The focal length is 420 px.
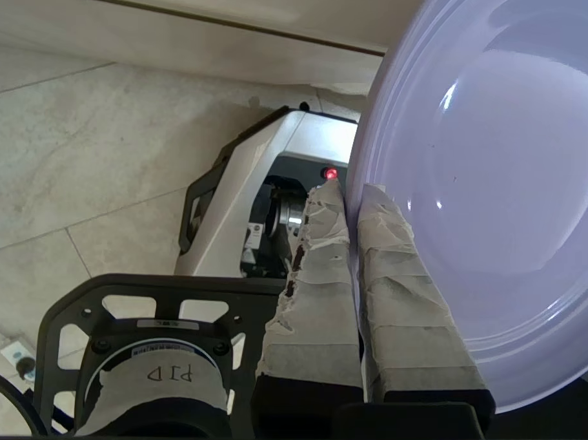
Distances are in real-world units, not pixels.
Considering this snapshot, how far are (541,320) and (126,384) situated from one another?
0.22 metres

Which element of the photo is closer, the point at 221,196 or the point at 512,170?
the point at 512,170

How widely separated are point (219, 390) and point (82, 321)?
10.3 cm

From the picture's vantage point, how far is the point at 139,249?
42.96 inches

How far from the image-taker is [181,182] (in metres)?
1.07

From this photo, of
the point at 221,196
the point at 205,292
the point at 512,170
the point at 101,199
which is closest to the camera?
the point at 512,170

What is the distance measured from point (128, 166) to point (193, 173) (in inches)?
6.02

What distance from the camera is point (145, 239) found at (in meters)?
1.09

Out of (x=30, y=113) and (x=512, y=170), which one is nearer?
(x=512, y=170)

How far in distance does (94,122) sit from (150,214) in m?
0.25

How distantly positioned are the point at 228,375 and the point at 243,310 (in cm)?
4.5

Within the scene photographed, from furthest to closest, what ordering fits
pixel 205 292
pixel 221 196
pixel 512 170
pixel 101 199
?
pixel 101 199, pixel 221 196, pixel 205 292, pixel 512 170

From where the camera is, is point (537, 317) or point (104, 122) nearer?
point (537, 317)

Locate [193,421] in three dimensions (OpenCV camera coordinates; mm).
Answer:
(-51, 104, 216)

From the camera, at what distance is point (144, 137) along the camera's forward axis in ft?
3.34

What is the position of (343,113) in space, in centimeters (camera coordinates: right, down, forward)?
(13.2, -28.3, 110.9)

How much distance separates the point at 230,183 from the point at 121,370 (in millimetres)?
649

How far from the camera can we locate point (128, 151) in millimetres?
1020

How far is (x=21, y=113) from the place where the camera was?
0.94 metres

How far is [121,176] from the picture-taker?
1.03 metres

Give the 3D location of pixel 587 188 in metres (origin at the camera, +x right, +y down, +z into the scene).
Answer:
(0.144, -0.016, 0.198)

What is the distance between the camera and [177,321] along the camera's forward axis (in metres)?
0.28

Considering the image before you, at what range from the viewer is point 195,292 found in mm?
291
